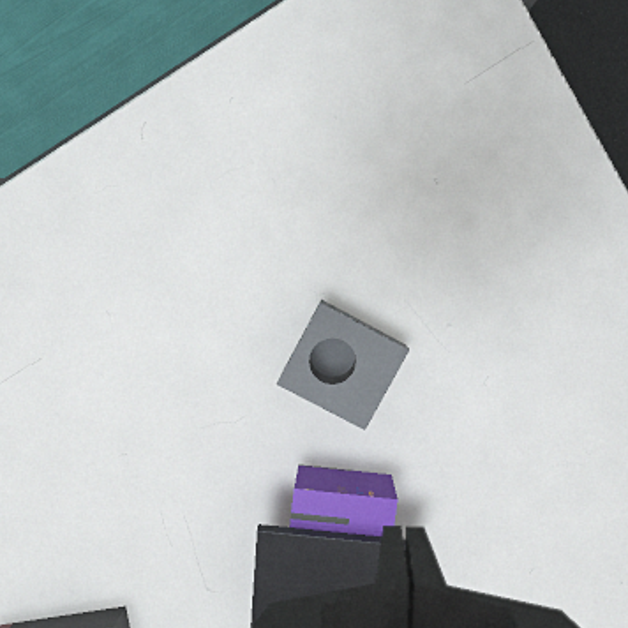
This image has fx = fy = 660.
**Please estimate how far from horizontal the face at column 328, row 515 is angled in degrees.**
0

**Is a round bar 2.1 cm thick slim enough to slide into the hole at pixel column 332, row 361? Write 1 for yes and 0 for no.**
1

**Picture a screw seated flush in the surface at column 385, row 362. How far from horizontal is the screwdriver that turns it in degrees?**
90

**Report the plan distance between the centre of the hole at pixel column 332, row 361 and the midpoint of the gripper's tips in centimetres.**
1.8

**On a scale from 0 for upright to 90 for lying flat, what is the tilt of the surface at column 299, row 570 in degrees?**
65

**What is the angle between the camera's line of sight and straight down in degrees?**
6

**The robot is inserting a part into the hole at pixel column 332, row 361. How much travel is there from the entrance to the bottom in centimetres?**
2.6

